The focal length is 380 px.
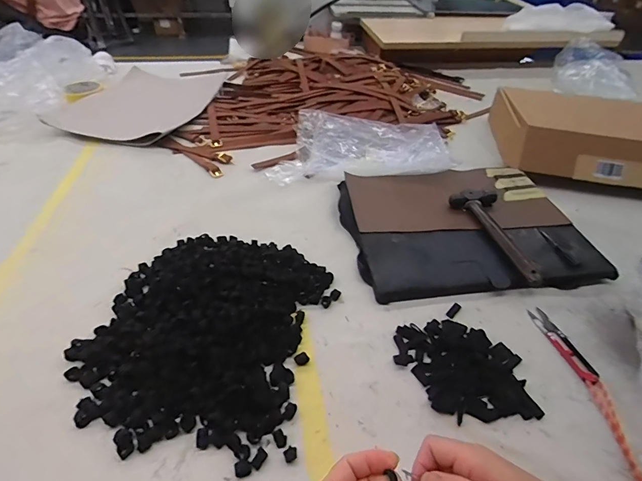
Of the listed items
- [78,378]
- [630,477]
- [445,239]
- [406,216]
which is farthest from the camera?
[406,216]

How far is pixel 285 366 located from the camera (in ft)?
1.375

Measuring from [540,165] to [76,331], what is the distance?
2.647 feet

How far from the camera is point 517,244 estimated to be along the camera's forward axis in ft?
1.811

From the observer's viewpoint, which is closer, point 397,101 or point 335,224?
point 335,224

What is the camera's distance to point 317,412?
386 mm

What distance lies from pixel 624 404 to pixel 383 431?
26.2 cm

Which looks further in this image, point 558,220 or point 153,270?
point 558,220

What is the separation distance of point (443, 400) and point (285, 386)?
0.167 metres

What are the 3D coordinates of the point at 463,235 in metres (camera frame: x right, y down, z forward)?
(0.218, -0.008, 0.573)

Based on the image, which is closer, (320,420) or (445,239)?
(320,420)

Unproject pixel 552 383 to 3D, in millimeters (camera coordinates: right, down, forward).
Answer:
(261, 161, 419)

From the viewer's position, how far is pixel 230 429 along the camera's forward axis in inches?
14.33

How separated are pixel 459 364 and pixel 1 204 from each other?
752 millimetres

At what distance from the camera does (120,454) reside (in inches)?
13.88

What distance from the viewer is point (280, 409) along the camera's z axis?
382 millimetres

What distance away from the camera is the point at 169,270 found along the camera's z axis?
0.512 metres

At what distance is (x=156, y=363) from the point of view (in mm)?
403

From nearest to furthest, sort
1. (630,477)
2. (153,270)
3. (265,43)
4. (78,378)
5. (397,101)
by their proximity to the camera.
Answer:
(630,477), (78,378), (153,270), (397,101), (265,43)

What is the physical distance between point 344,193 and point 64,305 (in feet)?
1.358

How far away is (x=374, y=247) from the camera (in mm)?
544

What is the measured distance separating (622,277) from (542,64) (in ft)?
3.513

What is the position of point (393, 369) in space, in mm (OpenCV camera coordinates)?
(82, 145, 424)
